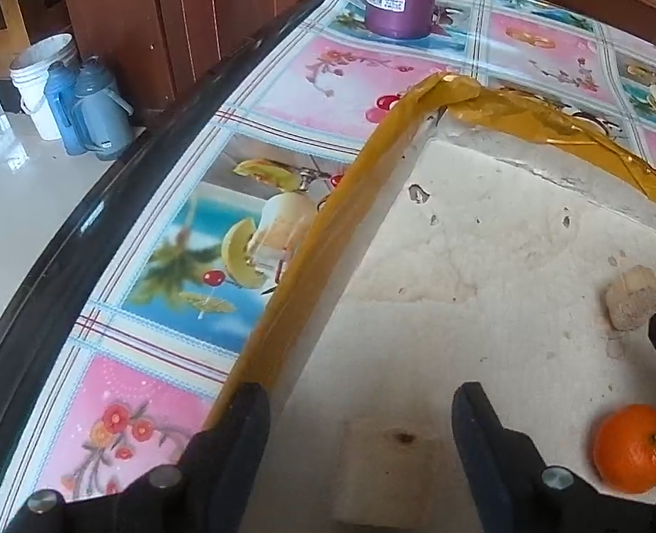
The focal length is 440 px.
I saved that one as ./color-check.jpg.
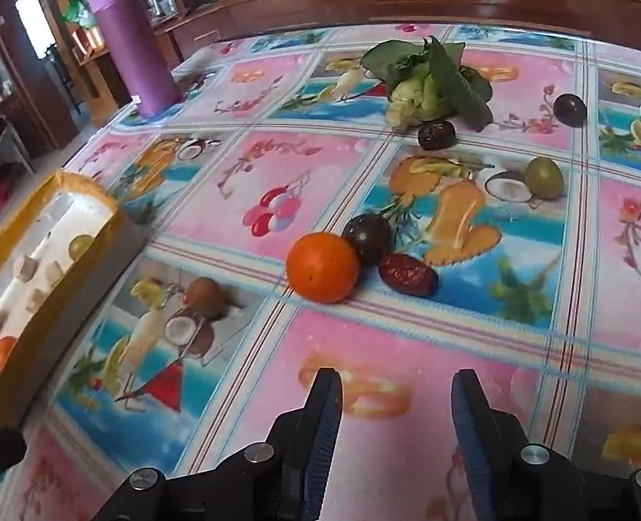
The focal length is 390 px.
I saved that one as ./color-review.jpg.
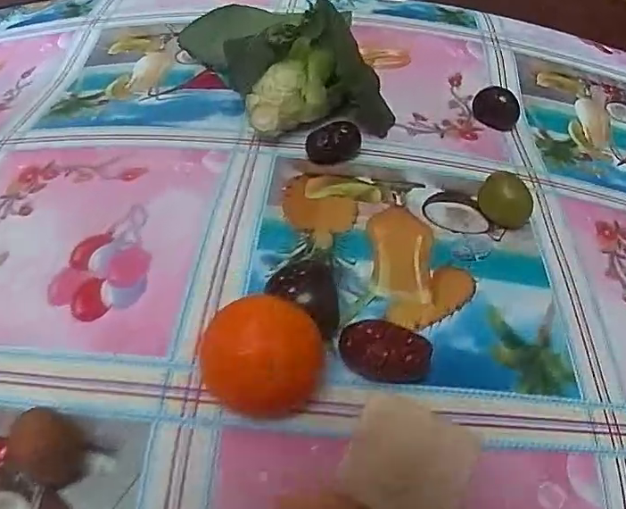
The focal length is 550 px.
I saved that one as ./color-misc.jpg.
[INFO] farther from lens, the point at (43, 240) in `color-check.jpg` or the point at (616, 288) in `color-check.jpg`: the point at (43, 240) in `color-check.jpg`
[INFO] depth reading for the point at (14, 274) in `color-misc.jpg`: 0.200 m
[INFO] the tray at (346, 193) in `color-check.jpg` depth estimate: 0.154 m
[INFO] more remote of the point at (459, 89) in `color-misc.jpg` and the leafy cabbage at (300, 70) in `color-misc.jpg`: the point at (459, 89) in `color-misc.jpg`
